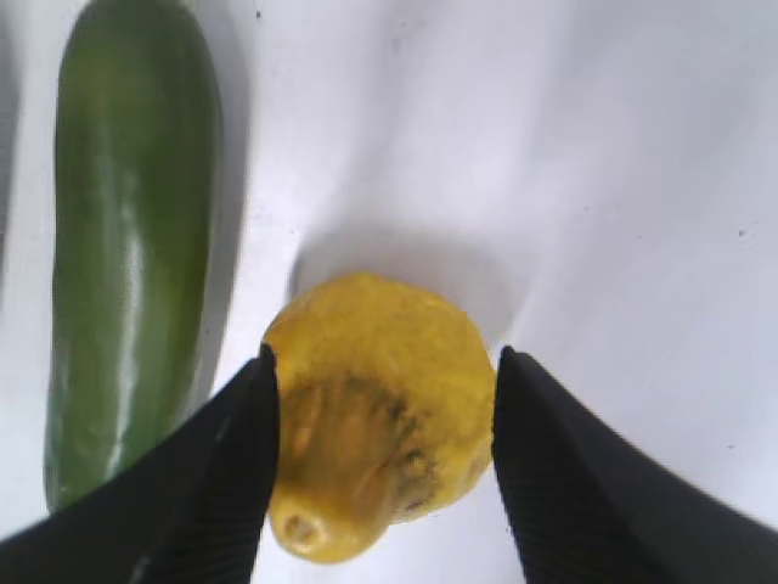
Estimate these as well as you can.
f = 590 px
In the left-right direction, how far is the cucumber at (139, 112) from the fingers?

2.2 inches left

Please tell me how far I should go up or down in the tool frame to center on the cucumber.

1.9 inches up

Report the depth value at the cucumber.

roughly 5.4 inches

